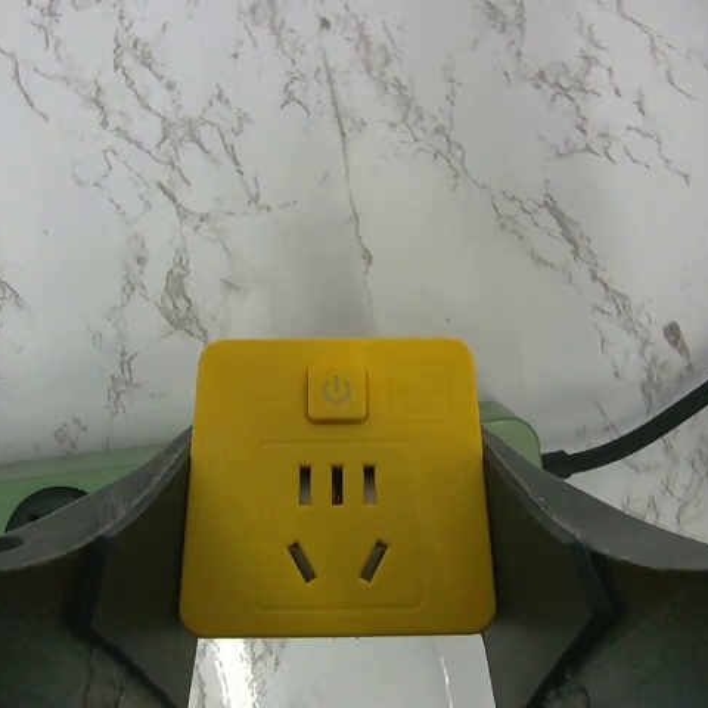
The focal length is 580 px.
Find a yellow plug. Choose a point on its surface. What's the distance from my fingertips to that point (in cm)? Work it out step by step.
Where the fingertips would meet: at (339, 435), depth ~ 14.9 cm
Yellow plug: at (338, 516), depth ~ 11.0 cm
Forward = object depth - fingertip depth = 11.0 - 14.9 = -3.9 cm
Right of the fingertips ~ 0.0 cm
Down from the fingertips ~ 1.0 cm
Total distance = sqrt(forward**2 + right**2 + down**2) = sqrt((-3.9)**2 + 0.0**2 + 1.0**2) = 4.0 cm
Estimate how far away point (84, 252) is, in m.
0.218
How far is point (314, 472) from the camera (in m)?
0.113
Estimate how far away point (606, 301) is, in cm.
21.9
